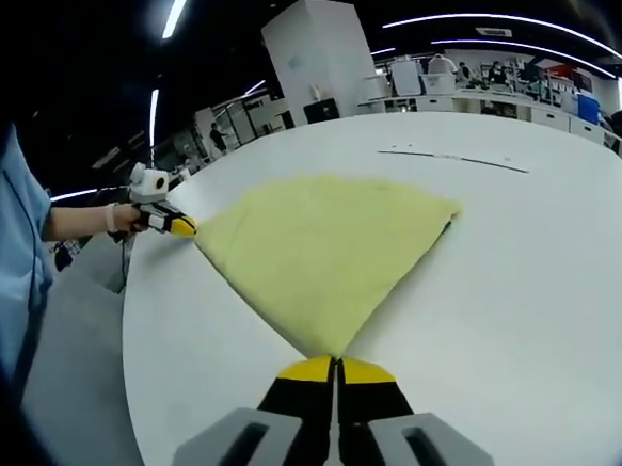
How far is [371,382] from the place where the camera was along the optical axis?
75mm

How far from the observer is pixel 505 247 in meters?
0.14

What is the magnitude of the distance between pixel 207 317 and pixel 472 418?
0.23m

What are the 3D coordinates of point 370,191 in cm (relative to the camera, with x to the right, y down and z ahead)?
(7.2, -5.2, 26.7)

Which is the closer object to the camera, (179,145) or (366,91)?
(366,91)

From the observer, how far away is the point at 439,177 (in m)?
0.27

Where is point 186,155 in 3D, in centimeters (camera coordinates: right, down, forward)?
(-328.3, -207.6, 499.8)

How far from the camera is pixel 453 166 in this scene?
0.29 meters

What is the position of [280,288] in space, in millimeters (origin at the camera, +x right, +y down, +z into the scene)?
(-26, 46, 184)

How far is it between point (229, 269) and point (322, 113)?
2.59 metres

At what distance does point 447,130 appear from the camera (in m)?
0.47

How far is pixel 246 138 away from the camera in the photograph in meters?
5.60

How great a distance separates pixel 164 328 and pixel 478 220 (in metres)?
0.36

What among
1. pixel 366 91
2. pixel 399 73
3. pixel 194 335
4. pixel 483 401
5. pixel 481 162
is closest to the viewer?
pixel 483 401

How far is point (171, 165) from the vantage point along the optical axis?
4842 mm

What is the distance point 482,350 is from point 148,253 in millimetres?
616

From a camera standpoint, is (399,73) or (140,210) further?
(399,73)

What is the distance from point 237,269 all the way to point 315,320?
122 millimetres

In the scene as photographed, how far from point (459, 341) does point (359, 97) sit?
295.1cm

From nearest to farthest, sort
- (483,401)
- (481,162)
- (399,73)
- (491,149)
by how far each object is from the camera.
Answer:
(483,401) → (481,162) → (491,149) → (399,73)

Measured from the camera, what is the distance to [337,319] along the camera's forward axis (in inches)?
5.44

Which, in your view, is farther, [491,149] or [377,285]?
[491,149]

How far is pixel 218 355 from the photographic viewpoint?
0.504 ft
